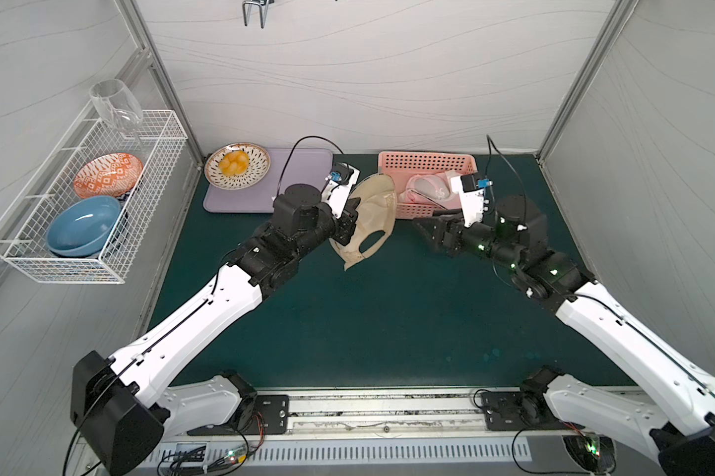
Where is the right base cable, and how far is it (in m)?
(513, 441), 0.689 m
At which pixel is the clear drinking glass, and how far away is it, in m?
(123, 112), 0.698 m
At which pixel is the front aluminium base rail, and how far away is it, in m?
(436, 416), 0.762 m
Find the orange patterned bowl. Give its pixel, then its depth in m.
(113, 173), 0.725 m
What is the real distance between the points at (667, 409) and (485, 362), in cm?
42.1
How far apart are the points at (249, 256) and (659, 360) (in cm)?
54.0
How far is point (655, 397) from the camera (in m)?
0.44
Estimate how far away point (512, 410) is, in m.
0.75
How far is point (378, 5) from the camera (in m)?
0.89
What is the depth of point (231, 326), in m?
0.50
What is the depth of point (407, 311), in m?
0.88
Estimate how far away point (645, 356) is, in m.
0.44
